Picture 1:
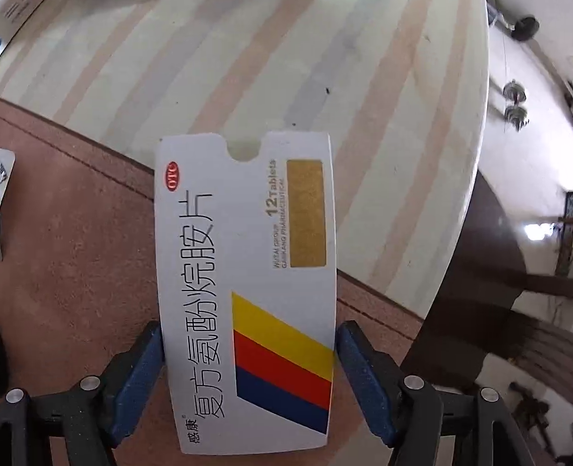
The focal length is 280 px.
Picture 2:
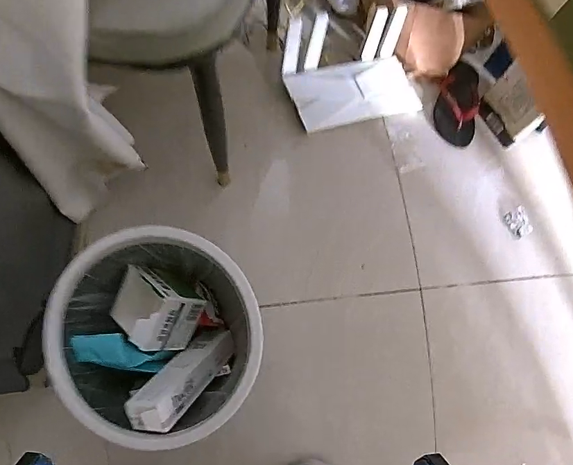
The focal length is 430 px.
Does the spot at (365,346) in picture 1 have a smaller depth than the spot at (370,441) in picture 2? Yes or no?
Yes.
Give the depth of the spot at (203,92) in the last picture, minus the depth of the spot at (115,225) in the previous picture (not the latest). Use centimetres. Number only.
36.0
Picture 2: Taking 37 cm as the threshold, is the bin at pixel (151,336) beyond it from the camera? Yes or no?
Yes.
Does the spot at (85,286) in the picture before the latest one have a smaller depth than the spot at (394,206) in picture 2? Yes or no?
Yes.
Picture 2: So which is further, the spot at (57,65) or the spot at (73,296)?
spot at (73,296)
